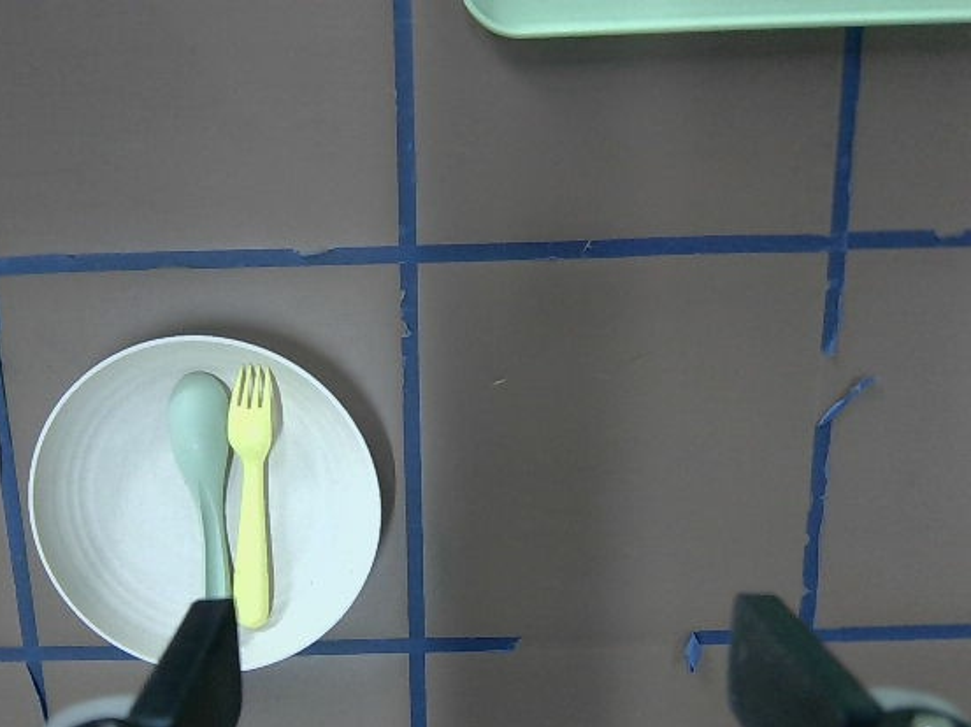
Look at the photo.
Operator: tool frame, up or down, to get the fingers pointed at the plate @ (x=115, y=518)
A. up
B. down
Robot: B.
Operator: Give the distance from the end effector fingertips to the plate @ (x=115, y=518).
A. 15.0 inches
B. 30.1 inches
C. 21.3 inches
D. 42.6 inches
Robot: A.
